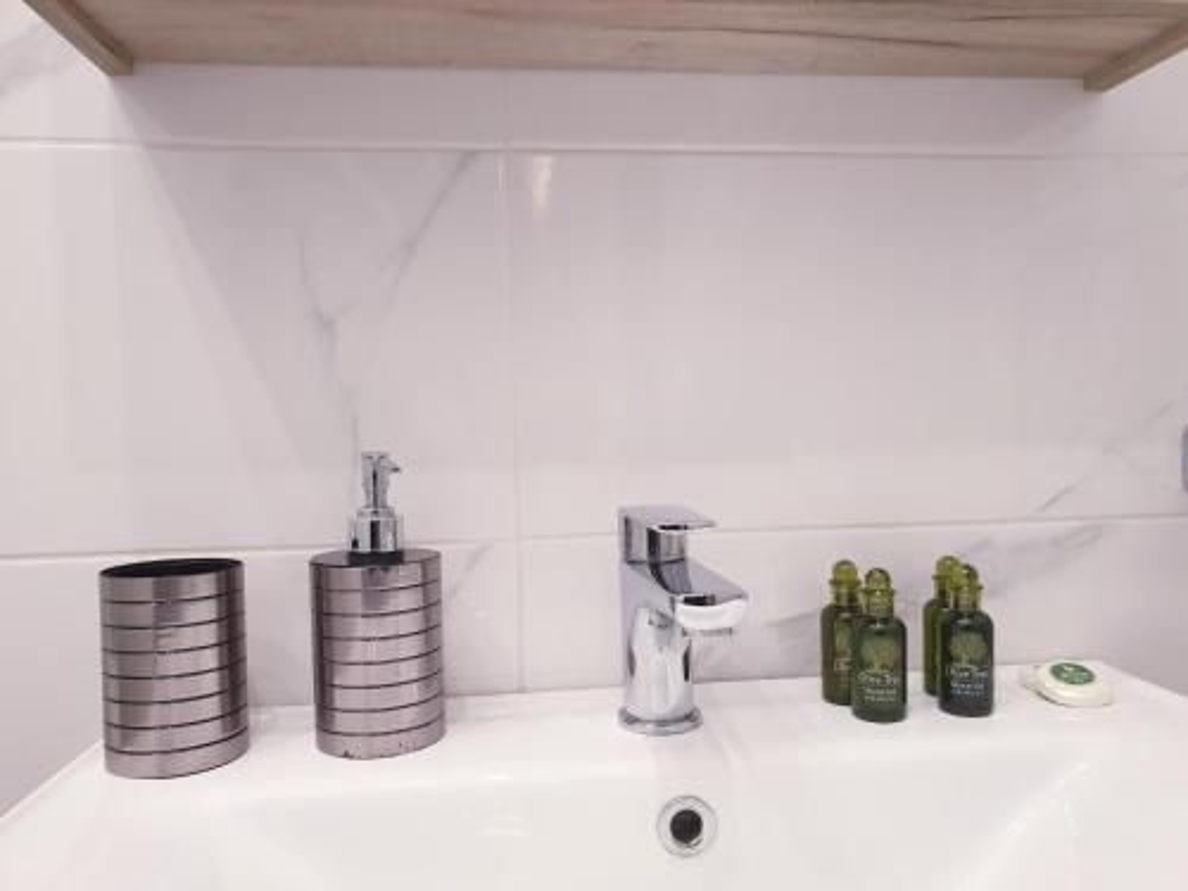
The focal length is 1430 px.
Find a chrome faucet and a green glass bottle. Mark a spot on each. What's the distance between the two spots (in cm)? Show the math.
Chrome faucet: pixel (666, 616), depth ≈ 85.3 cm
Green glass bottle: pixel (880, 656), depth ≈ 88.1 cm
Difference across the image ≈ 13.6 cm
Depth difference = 88.1 - 85.3 = 2.8 cm
Total distance = √(difference across the image² + depth difference²) = √(13.6² + 2.8²) = 13.9 cm
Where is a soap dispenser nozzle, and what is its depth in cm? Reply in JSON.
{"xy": [376, 509], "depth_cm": 85.6}
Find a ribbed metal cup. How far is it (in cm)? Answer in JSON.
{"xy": [174, 666], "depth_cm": 81.2}
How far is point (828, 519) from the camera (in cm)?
97.3
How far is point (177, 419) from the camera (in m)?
0.919
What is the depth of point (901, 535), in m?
0.980
